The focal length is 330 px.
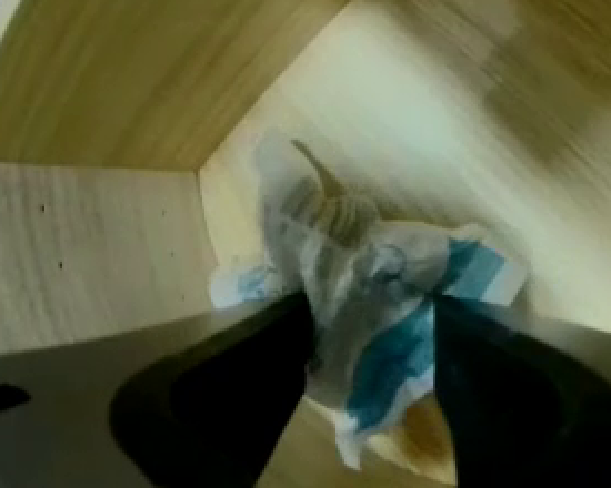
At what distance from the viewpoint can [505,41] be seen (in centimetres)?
9.3

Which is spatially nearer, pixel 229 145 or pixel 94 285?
pixel 94 285

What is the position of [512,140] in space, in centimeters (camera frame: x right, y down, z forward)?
(7.3, -3.3, 10.0)

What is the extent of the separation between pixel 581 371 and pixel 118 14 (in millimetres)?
130

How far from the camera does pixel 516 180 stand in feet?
0.334

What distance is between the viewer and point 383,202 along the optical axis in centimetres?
12.5

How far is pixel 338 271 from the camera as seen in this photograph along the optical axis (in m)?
0.102

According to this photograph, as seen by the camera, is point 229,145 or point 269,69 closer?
point 269,69

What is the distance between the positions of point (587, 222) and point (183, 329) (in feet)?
0.413

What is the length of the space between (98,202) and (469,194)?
132mm

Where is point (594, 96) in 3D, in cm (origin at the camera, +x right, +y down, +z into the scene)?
(10.1, -4.5, 8.2)

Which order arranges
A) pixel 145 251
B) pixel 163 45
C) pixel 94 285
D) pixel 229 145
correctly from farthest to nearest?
pixel 229 145 → pixel 145 251 → pixel 94 285 → pixel 163 45

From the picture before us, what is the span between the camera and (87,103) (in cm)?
8.9

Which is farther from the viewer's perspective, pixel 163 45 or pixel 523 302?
pixel 523 302

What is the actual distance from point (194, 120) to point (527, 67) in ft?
0.437

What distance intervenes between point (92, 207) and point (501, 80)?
153 millimetres

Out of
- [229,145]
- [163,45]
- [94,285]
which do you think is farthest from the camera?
[229,145]

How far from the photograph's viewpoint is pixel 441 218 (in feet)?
0.382

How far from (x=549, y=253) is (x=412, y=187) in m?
0.056

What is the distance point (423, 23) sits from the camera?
105 millimetres

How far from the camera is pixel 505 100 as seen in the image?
0.321 feet

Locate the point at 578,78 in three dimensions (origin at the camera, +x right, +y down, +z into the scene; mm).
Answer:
(96, -53, 83)

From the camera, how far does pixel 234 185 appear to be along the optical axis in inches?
6.12
